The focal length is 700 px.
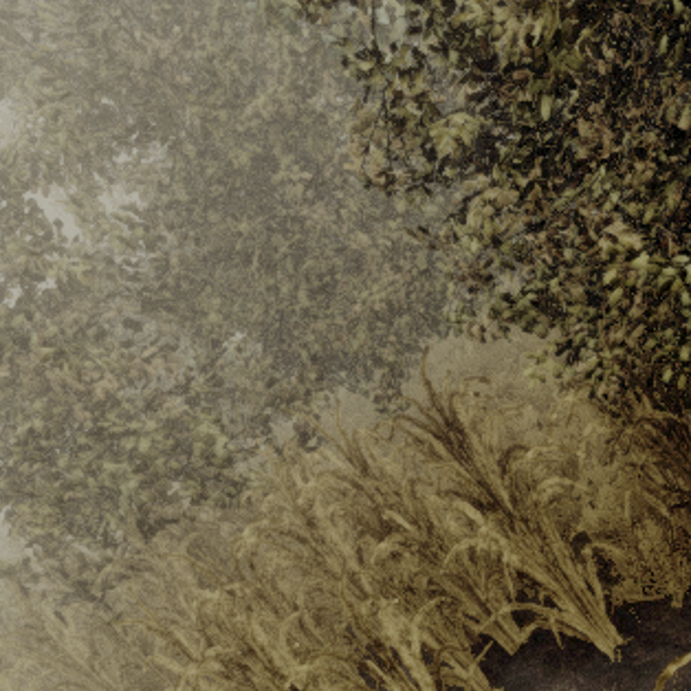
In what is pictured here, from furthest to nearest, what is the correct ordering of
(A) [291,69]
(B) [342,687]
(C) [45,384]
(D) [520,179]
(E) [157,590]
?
(A) [291,69]
(C) [45,384]
(E) [157,590]
(B) [342,687]
(D) [520,179]

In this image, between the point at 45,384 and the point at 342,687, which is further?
the point at 45,384

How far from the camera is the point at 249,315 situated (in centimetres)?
925

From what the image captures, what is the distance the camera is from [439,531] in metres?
4.55

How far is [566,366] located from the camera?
13.8ft

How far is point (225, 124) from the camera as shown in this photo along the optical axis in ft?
27.0

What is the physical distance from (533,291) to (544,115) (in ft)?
5.05

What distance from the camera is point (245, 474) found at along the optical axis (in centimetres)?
843

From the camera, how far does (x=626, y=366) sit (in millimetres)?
3776

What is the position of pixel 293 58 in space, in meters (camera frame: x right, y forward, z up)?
(-0.44, 8.46, 3.00)

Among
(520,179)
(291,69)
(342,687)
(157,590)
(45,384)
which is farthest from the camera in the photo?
(291,69)

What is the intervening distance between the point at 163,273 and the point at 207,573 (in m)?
4.56

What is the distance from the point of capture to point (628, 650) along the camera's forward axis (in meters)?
3.92

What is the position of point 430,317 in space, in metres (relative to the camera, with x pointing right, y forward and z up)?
(1.27, 10.25, 0.34)

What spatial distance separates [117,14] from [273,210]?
7.91 feet

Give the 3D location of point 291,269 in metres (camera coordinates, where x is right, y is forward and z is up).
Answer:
(-0.55, 8.79, 0.82)

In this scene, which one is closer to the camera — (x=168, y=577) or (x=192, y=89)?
(x=168, y=577)

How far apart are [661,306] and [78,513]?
6.84 metres

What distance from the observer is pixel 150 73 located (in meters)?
8.20

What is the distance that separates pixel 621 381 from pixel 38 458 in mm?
5409

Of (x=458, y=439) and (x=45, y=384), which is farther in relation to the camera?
(x=45, y=384)

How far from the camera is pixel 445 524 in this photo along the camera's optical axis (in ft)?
14.3

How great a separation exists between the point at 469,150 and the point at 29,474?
17.8ft
